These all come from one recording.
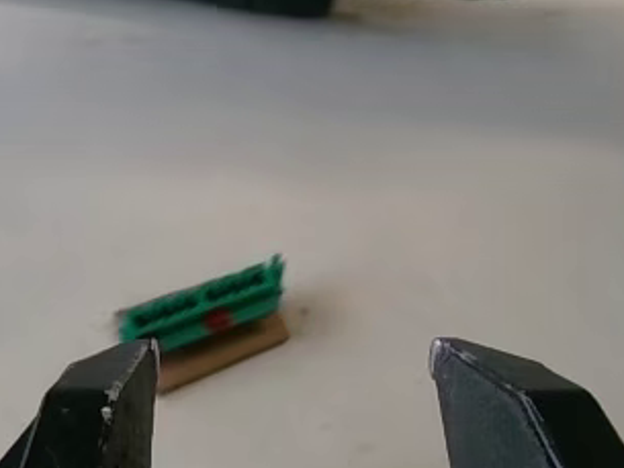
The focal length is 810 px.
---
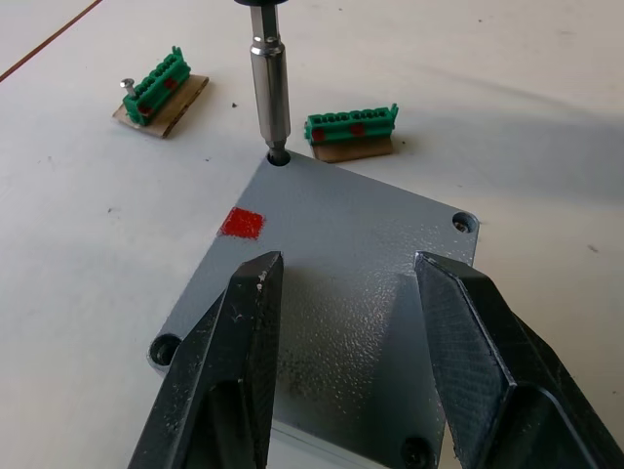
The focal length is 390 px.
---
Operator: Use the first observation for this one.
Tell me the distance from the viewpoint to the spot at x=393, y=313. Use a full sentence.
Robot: In camera coordinates, the spot at x=393, y=313 has a depth of 9.6 inches.
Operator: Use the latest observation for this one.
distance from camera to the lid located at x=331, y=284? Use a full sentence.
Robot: The camera's distance to the lid located at x=331, y=284 comes out to 3.8 inches.
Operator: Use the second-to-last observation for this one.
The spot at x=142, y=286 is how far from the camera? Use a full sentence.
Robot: The estimated depth of the spot at x=142, y=286 from the camera is 9.3 inches.
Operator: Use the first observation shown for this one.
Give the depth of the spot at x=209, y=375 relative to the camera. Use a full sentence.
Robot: Along the camera's viewing axis, the spot at x=209, y=375 is 8.7 inches out.
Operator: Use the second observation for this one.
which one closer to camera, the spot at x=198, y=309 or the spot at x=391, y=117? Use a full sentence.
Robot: The spot at x=198, y=309 and the spot at x=391, y=117 differ in depth, and the closer of them is the spot at x=198, y=309.
